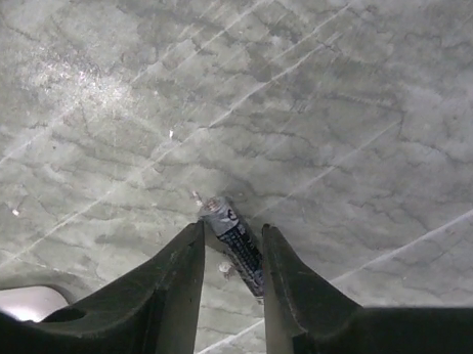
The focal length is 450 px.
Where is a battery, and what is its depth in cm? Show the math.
Position in the image: (217, 213)
Endpoints: (225, 254), (253, 235)
Apparent size = sqrt((253 - 225)**2 + (254 - 235)**2) = 34 px
Actual size ~ 1.2 cm
Distance from the camera = focal length * actual size / apparent size = 450 * 1.2 / 34 = 15.9 cm
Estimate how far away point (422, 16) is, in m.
0.120
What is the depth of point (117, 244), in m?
0.157
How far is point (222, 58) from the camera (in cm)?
12.7
